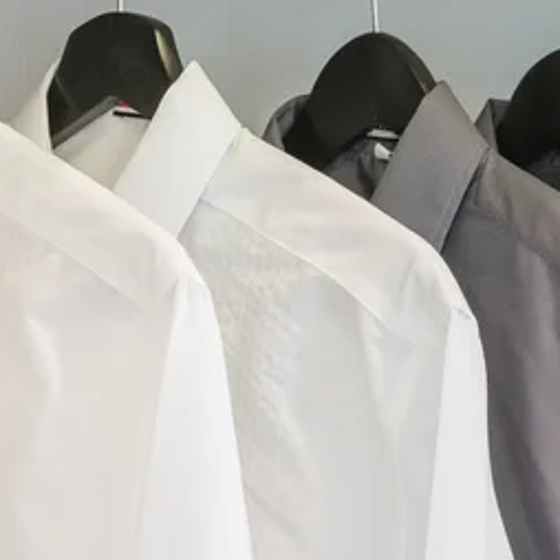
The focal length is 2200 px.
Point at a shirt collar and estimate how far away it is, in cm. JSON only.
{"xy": [162, 146], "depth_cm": 127.7}
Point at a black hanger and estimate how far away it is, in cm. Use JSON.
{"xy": [113, 51], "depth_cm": 134.0}
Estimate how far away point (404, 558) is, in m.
1.24
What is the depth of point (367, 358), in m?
1.24
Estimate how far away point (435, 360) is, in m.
1.22
